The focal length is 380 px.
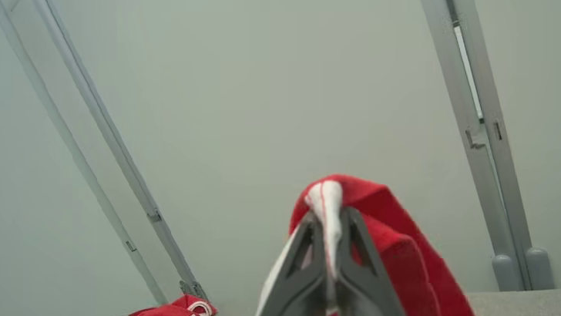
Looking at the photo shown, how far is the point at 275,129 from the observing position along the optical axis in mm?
848

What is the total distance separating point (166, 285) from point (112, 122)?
20.33 inches

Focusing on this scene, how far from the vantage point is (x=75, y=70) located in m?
1.05

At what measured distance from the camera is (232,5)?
795 millimetres

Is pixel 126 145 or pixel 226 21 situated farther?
pixel 126 145

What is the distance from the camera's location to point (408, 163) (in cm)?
71.0

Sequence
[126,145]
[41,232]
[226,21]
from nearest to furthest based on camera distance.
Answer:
1. [226,21]
2. [41,232]
3. [126,145]

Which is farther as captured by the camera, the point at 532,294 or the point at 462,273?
the point at 462,273

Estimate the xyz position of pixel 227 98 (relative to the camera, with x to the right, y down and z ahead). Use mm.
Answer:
(-115, -134, 888)

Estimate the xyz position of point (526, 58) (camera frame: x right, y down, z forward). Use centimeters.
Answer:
(38.0, -15.4, 55.8)

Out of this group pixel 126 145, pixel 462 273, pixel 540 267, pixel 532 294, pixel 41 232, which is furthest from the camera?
pixel 126 145

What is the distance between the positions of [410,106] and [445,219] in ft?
0.76

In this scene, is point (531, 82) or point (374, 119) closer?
point (531, 82)

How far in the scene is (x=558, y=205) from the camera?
0.60 metres

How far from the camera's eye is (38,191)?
100.3cm

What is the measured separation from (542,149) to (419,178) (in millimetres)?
211

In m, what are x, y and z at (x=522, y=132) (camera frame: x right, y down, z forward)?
(0.402, -0.043, 0.594)

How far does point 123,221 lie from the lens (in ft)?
3.73

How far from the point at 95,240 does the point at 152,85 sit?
1.506ft

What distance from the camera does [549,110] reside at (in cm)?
56.1

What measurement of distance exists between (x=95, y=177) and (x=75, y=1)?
46.1cm

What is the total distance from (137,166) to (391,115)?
0.78 metres

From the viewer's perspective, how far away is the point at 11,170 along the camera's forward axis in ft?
3.18
